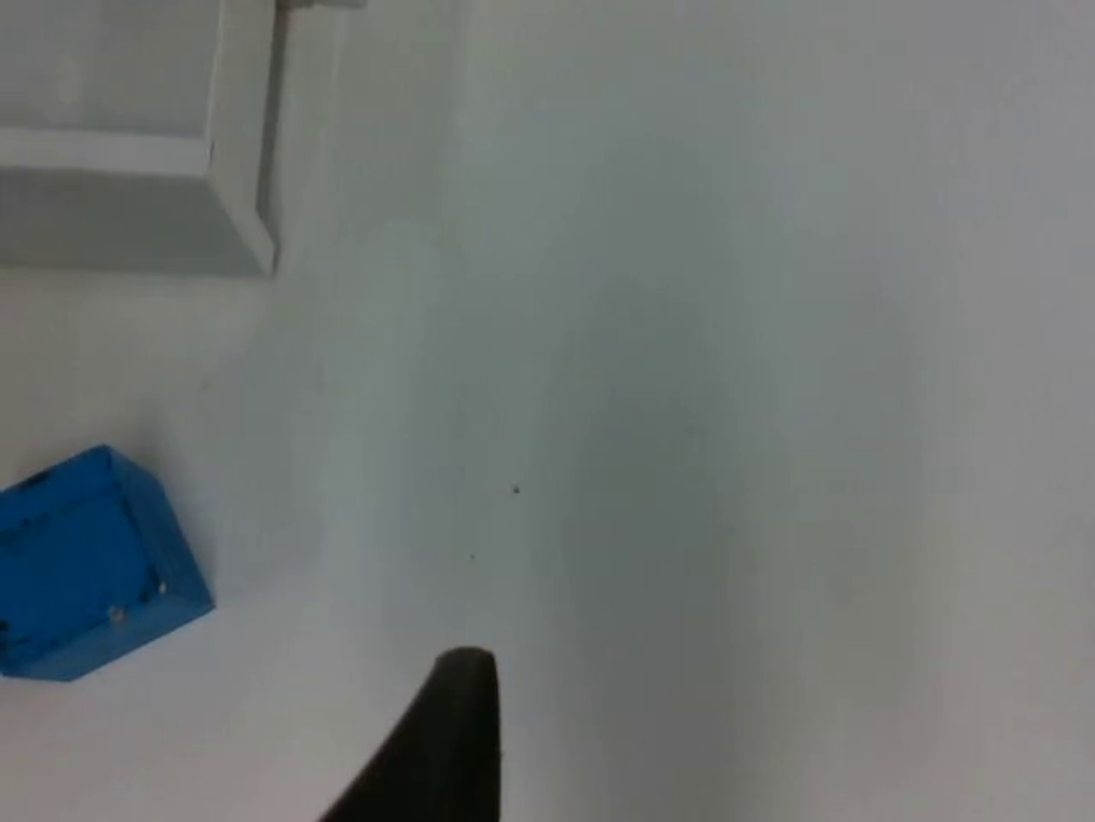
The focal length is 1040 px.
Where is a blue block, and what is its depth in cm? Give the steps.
Pixel: (100, 574)
Edges: (34, 477), (115, 656)
Size in the image = √((115 - 34)² + (656 - 477)²) = 196 px
True size ≈ 6.1 cm
Distance from the camera = focal length × true size / size in the image = 1040 × 6.1 / 196 = 32.4 cm
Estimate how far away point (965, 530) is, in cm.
35.6
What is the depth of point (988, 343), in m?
0.373
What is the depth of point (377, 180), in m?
0.382
